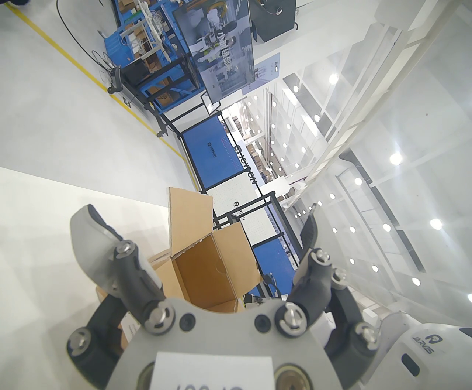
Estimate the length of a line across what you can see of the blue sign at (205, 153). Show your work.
Real size: about 85.8 cm
Endpoints: (192, 160), (229, 142)
Size in pixels = sqrt((229 - 192)^2 + (160 - 142)^2) = 41 px
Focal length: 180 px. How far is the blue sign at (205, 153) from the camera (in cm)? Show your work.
Distance from the camera = focal length * real size / size in pixels = 180 * 85.8 / 41 = 376.7 cm
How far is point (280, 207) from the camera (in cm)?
117.7
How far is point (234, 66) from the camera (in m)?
2.377
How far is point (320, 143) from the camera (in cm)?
513.7
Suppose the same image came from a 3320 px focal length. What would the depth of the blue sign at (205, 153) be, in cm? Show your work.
Distance from the camera = focal length * real size / size in pixels = 3320 * 85.8 / 41 = 6947.7 cm
